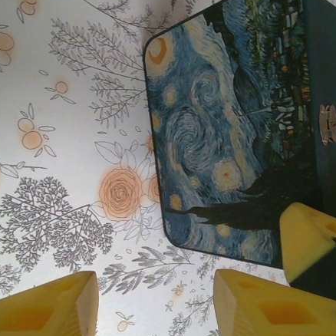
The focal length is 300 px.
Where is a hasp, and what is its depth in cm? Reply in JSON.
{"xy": [328, 124], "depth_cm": 16.9}
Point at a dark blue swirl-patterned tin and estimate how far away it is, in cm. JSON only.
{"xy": [225, 135], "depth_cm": 19.8}
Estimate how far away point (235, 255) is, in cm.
20.9
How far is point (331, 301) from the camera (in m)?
0.068
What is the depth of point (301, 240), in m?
0.149
